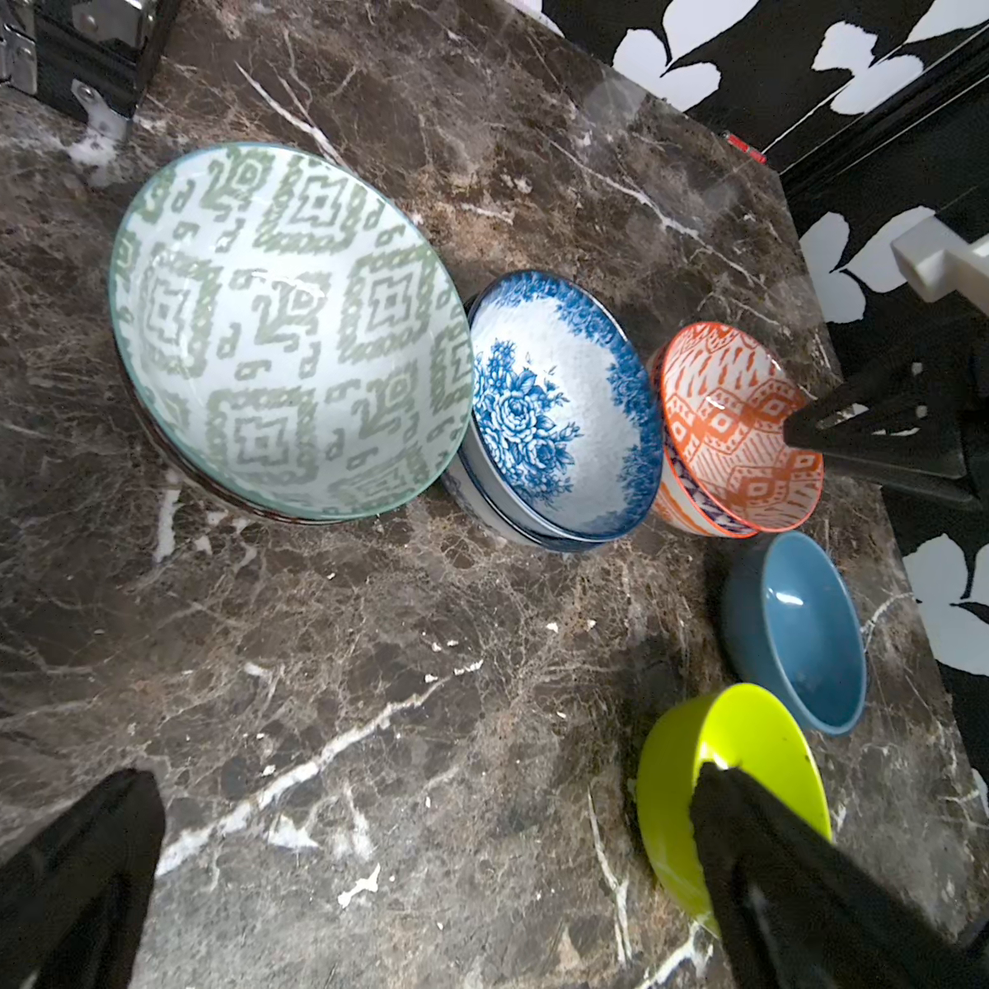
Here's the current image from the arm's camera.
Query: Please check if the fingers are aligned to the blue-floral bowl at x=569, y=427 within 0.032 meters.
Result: No.
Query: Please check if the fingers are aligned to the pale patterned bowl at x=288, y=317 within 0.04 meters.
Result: No.
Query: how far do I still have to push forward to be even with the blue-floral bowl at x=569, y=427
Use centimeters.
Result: Approximately 20.7 centimeters.
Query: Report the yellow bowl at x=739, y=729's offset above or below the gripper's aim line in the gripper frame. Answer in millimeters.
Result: The up/down move of the end effector in its own frame that lines it up with the yellow bowl at x=739, y=729 is 159 millimeters down.
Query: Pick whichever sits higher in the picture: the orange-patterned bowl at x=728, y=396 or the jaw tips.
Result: The orange-patterned bowl at x=728, y=396 is higher in the picture.
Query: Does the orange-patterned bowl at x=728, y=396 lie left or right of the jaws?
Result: Pretty sure it's right.
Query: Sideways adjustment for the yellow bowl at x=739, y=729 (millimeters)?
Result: 169 millimeters to the right to line up with the yellow bowl at x=739, y=729.
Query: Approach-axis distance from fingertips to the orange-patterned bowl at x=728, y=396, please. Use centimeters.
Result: 24.6 centimeters.
